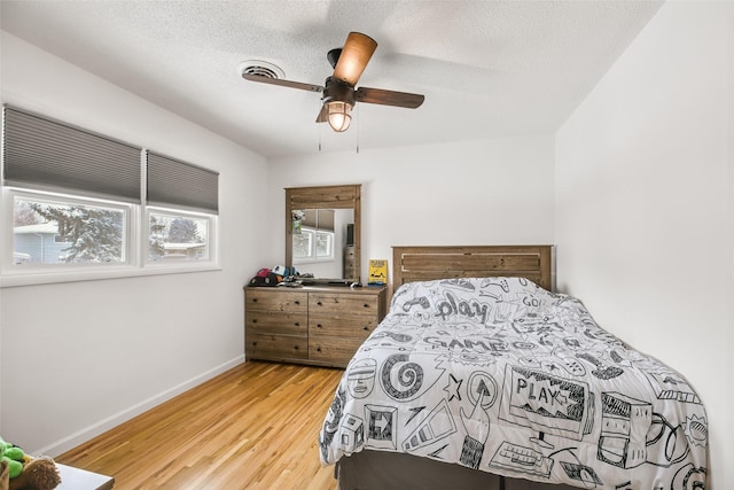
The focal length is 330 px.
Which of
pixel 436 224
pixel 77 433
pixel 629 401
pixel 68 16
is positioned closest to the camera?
pixel 629 401

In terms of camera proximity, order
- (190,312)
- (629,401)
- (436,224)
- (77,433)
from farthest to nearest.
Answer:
(436,224)
(190,312)
(77,433)
(629,401)

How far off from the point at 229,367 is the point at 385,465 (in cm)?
237

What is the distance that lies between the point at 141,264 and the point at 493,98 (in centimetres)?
302

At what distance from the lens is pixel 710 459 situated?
1.28 m

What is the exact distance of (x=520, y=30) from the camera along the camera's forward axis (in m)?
1.72

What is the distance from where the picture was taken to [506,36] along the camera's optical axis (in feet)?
5.80

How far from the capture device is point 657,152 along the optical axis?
1.63m

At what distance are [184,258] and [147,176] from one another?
2.65 ft

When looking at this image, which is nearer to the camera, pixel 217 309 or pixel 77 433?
pixel 77 433

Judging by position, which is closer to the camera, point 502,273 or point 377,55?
point 377,55

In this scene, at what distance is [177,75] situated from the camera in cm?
215

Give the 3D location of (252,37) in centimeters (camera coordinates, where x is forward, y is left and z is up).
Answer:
(178, 62, 113)

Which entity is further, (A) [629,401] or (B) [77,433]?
(B) [77,433]

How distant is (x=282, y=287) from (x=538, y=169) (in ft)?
9.90

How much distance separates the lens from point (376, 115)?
9.38 feet

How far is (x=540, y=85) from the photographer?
2322mm

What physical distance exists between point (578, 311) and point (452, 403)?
1.52 metres

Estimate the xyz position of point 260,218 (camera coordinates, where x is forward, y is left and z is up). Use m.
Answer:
(4.04, 1.31, 0.33)

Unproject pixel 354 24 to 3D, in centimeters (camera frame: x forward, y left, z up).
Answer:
(166, 6, 112)

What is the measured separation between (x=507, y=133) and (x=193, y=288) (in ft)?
11.2

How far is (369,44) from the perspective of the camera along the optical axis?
156cm

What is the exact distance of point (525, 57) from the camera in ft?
6.48
